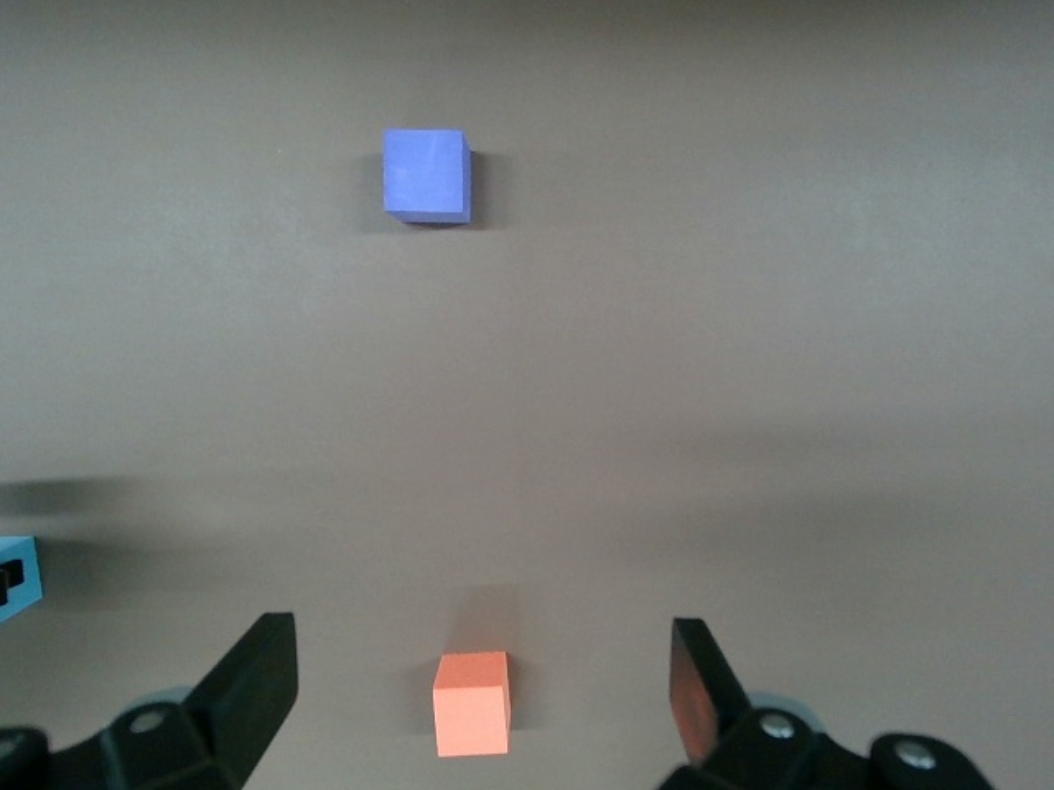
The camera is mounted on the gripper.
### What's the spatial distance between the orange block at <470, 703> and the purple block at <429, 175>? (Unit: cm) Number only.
43.3

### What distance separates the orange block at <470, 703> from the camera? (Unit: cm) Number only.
54.1

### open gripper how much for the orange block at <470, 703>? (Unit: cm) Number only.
6.5

